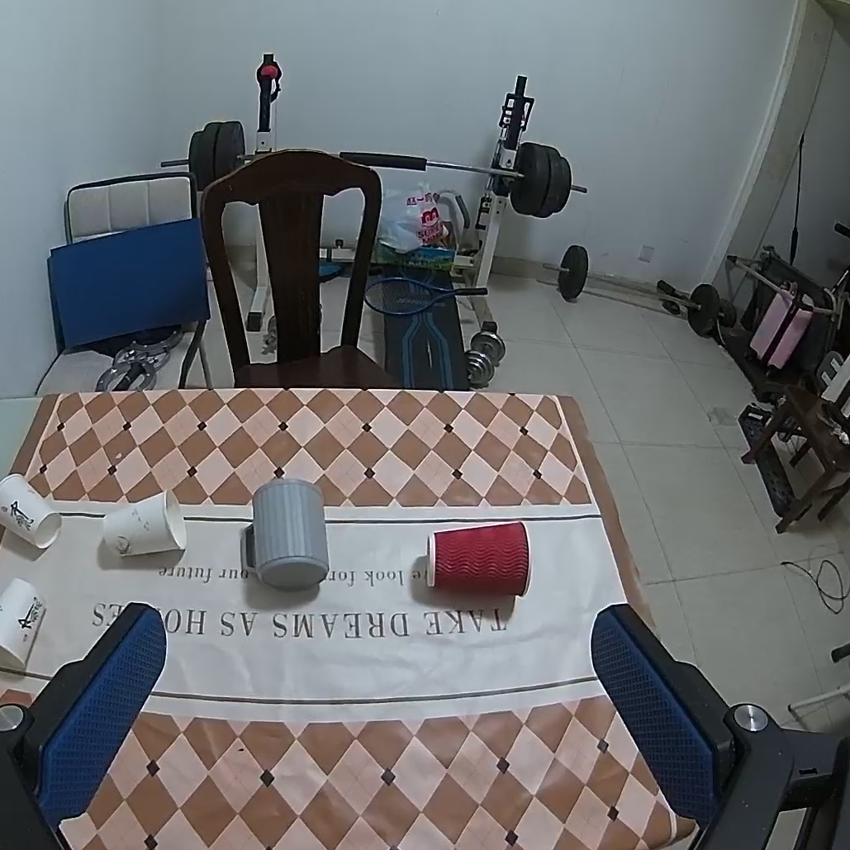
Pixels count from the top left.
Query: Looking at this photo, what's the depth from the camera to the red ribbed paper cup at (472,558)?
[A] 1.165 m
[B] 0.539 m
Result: B
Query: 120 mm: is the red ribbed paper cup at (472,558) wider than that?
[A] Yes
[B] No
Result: B
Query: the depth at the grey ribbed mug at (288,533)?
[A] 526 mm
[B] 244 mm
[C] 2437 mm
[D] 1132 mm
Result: A
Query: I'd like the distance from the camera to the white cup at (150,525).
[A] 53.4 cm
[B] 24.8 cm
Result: A
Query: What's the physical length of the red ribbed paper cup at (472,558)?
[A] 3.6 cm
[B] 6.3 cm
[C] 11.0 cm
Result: C
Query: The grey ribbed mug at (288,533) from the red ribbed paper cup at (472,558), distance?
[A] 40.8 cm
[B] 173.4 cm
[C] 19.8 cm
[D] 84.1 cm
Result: C
